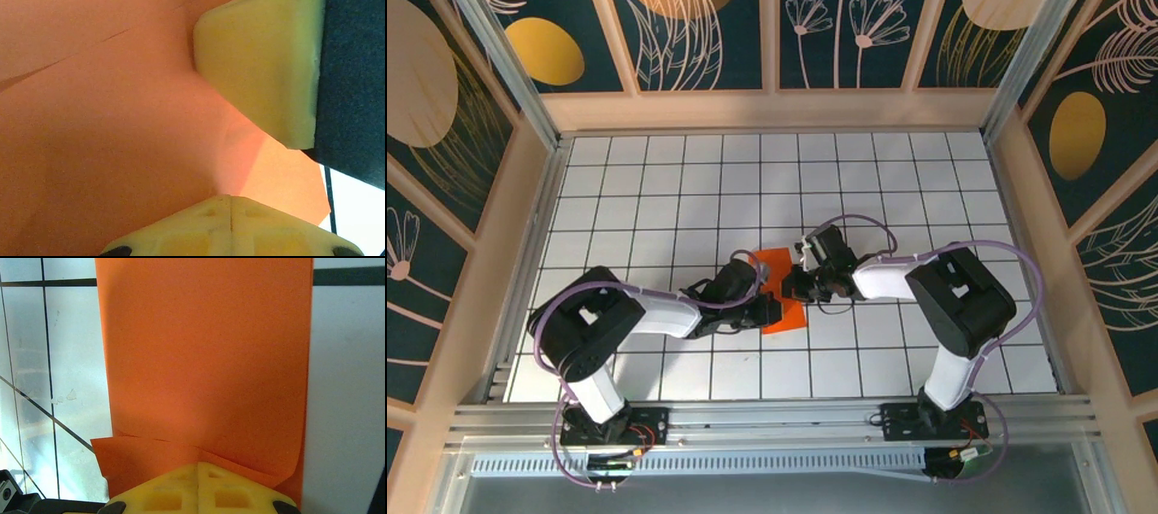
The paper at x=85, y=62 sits 0.057 metres from the gripper's fingertips.
